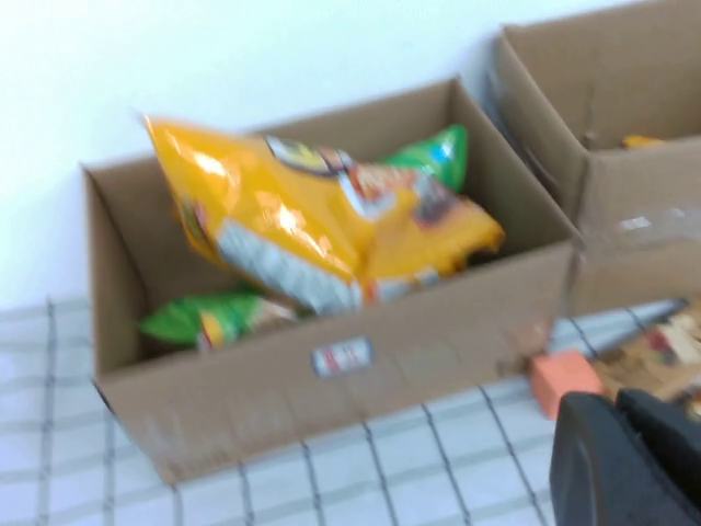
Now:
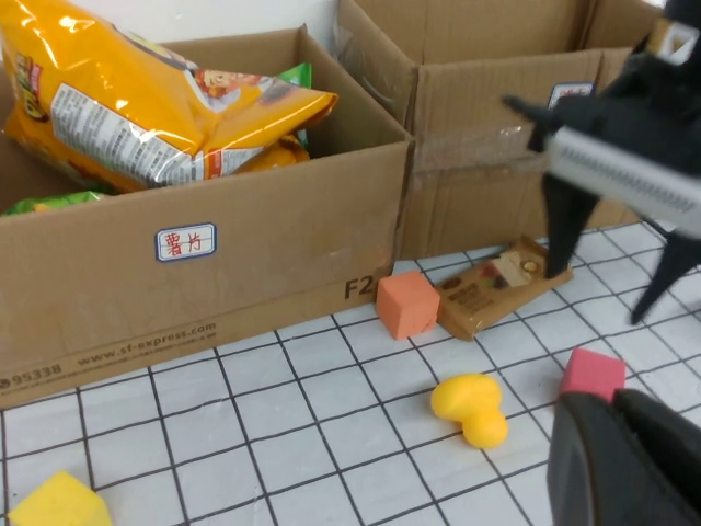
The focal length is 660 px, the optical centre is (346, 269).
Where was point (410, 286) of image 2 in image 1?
[566, 369]
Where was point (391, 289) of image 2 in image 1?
[546, 372]
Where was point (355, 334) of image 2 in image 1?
[506, 411]
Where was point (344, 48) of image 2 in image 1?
[502, 98]
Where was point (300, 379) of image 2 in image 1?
[449, 464]
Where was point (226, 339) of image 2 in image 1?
[374, 413]
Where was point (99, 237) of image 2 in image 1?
[261, 360]
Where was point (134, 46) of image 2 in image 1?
[291, 170]
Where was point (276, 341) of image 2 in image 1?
[424, 415]
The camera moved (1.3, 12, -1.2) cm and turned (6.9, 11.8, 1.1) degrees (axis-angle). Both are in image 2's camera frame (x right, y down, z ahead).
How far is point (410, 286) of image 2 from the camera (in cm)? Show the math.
Same point in image 1: (566, 369)
Lens distortion: small
With the camera's turn undone = (566, 369) rotated by (-6.9, -11.8, -1.1) degrees = (429, 443)
Disparity in y = 443 - 286 = 157 px
Pixels from centre = 443 - 269 = 174 px
Depth = (focal length · move down - pixels from centre · move ahead) / disparity = (660 · 12 - 174 · (-1.2)) / 157 = (7920 - (-208.8)) / 157 = 8128.8 / 157 = 51.8 cm
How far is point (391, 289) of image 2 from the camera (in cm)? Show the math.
Same point in image 1: (546, 372)
Lens distortion: small
With the camera's turn undone = (546, 372) rotated by (-6.9, -11.8, -1.1) degrees = (410, 447)
Disparity in y = 447 - 289 = 158 px
Pixels from centre = 447 - 269 = 178 px
Depth = (focal length · move down - pixels from centre · move ahead) / disparity = (660 · 12 - 178 · (-1.2)) / 158 = (7920 - (-213.6)) / 158 = 8133.6 / 158 = 51.5 cm
